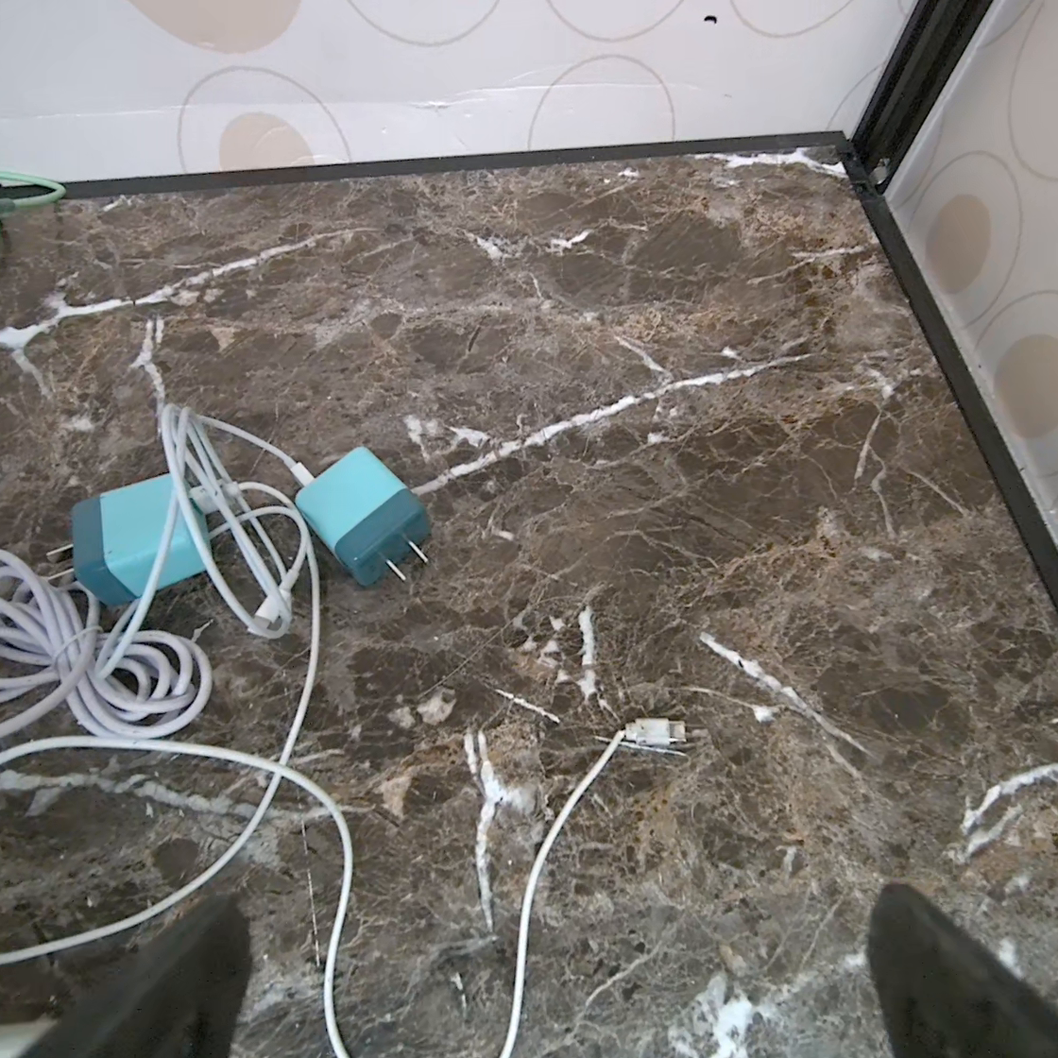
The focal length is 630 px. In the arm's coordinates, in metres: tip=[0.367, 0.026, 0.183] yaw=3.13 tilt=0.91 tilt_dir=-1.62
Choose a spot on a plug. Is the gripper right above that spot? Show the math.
Plug: pixel (362, 509)
Going straight down, the gripper lands at: (538, 902)
Offset right in the image ~ -0.082 m
Offset up in the image ~ 0.144 m
Image right, in the arm's axes = (cos(yaw), sin(yaw)) = (cos(3.13), sin(3.13)) = (-1.000, 0.012)
Image up, in the arm's axes = (-sin(yaw), cos(yaw)) = (-0.012, -1.000)
Move = offset right * image right + offset up * image up = -0.082 * (-1.000, 0.012) + 0.144 * (-0.012, -1.000) = (0.080, -0.145) m
Goal = tip + move = (0.367, 0.026) + (0.080, -0.145) = (0.447, -0.119) m
Distance to move = sqrt(0.080**2 + (-0.145)**2) = 0.166 m
Lined up (within 0.02 m)? 0.166 >= 0.02, so no
